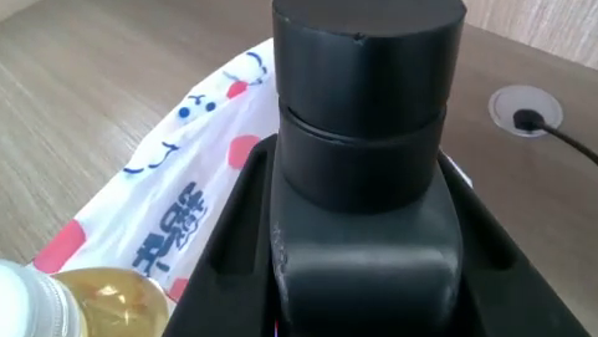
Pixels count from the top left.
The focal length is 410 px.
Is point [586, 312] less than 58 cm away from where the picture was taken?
yes
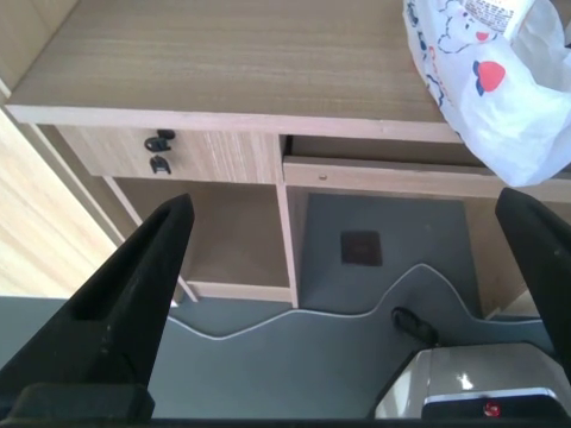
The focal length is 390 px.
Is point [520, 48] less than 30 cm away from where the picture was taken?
no
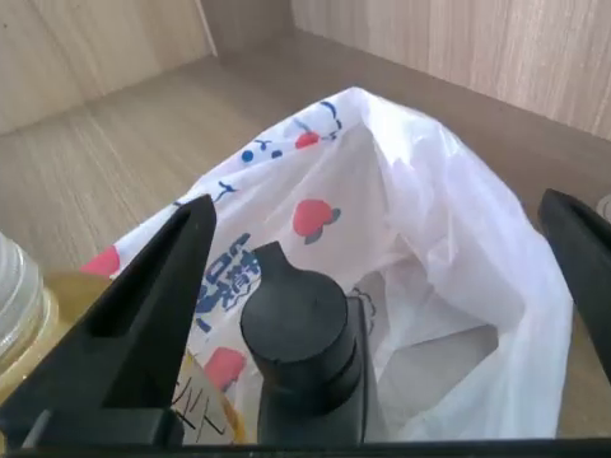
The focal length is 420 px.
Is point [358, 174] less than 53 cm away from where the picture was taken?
yes
